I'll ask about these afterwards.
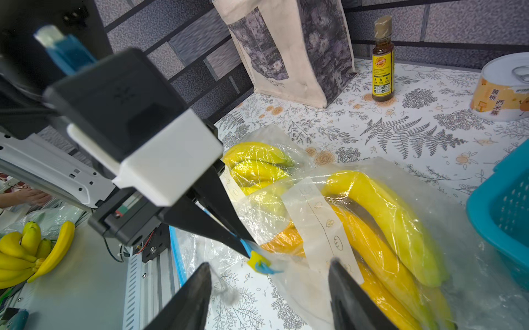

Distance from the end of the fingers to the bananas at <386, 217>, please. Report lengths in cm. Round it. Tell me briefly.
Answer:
Distance from the fingertips to the bananas at <386, 217>: 17 centimeters.
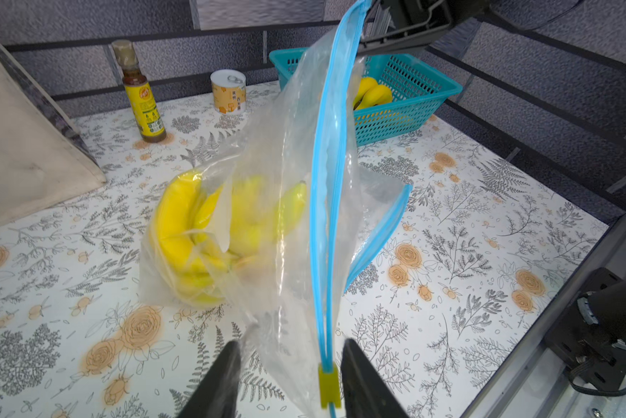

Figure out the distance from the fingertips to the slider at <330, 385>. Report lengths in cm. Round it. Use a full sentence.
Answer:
The Euclidean distance from the gripper fingertips to the slider at <330, 385> is 2 centimeters.
